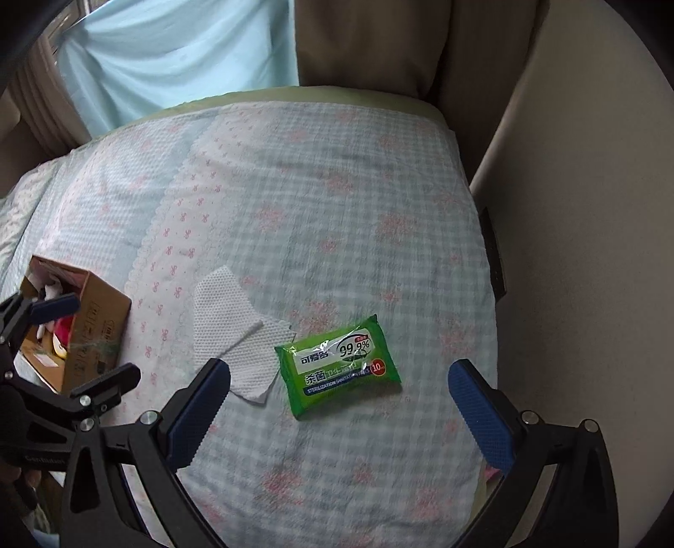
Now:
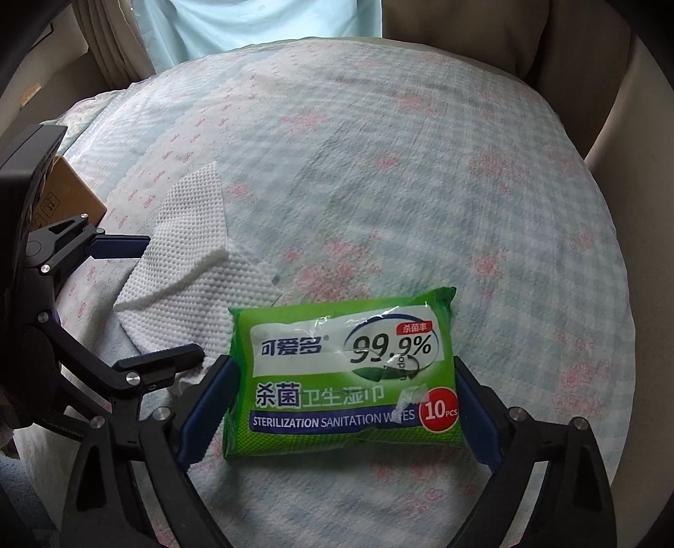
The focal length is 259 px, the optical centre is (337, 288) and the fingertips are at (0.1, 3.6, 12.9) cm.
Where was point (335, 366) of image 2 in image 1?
[335, 359]
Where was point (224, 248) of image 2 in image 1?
[261, 321]
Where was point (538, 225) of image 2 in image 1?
[419, 262]
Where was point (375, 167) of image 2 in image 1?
[323, 252]
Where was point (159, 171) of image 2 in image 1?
[171, 266]
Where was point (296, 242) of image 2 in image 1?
[295, 307]
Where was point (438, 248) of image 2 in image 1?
[363, 294]
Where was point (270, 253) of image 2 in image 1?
[283, 315]
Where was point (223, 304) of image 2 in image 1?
[267, 346]
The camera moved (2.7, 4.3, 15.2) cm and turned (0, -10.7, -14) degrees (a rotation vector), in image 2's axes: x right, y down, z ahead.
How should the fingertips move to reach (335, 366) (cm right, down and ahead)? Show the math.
Match in image 1: (335, 359)
Lens distortion: small
Corrected for the turn = (335, 359) rotated by (0, 10.7, 14) degrees = (366, 363)
Parallax in x = 366 - 335 = 31 px
Pixels from centre = 366 - 337 = 29 px
Depth = (focal length * move right - pixels from centre * move ahead) / parallax = (259 * 2.7 - 29 * 15.2) / 31 = (699.3 - 440.8) / 31 = 258.5 / 31 = 8.3 cm
Right of the camera = (x - centre x) * depth / focal length = (335 - 337) * 8.3 / 259 = -0.1 cm
Down from the camera = (y - centre y) * depth / focal length = (366 - 288) * 8.3 / 259 = 2.5 cm
From the fingertips = (right, down, depth) - fingertips = (-0.1, 2.5, 8.3) - (0.1, 3.6, 12.9) = (-0.2, -1.1, -4.6) cm
Between the fingers? no
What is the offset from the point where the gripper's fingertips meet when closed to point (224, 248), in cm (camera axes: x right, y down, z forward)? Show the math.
Match in image 1: (261, 321)
Lens distortion: small
Corrected for the turn = (261, 321) rotated by (0, 10.7, 14) degrees = (305, 307)
Parallax in x = 305 - 224 = 81 px
Pixels from centre = 305 - 337 = -32 px
Depth = (focal length * move right - pixels from centre * move ahead) / parallax = (259 * 2.7 - (-32) * 15.2) / 81 = (699.3 - (-486.4)) / 81 = 1185.7 / 81 = 14.6 cm
Right of the camera ~ -6.9 cm
Down from the camera ~ -2.4 cm
From the fingertips = (right, down, depth) - fingertips = (-6.9, -2.4, 14.6) - (0.1, 3.6, 12.9) = (-7.0, -6.0, 1.7) cm
Between the fingers? no
